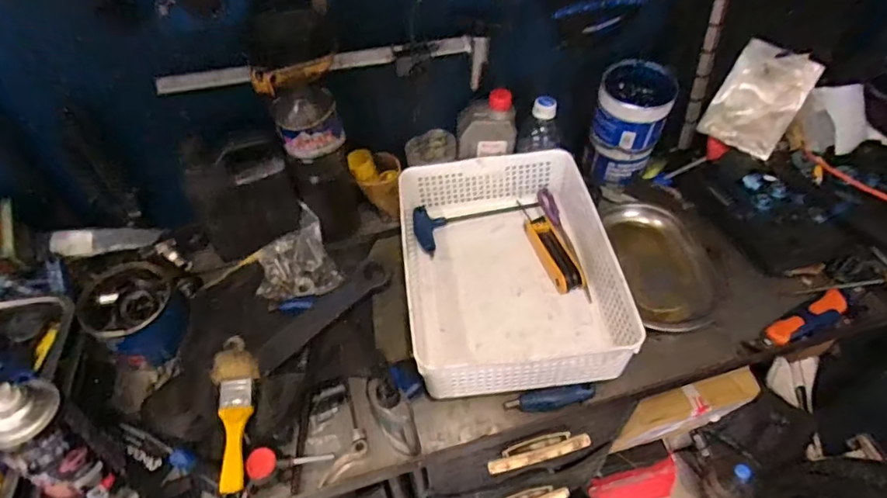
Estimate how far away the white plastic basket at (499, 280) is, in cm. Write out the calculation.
Edges: (509, 154), (537, 389)
True size across the line of sight ≈ 30.5 cm
Size in pixels = sqrt((537 - 509)^2 + (389 - 154)^2) = 237 px
Focal length ≈ 530 px
Depth = focal length * true size / size in pixels = 530 * 30.5 / 237 = 68.2 cm
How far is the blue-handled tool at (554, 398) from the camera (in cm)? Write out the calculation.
Edges: (503, 405), (595, 394)
True size across the line of sight ≈ 10.6 cm
Size in pixels = sqrt((595 - 503)^2 + (405 - 394)^2) = 93 px
Depth = focal length * true size / size in pixels = 530 * 10.6 / 93 = 60.4 cm
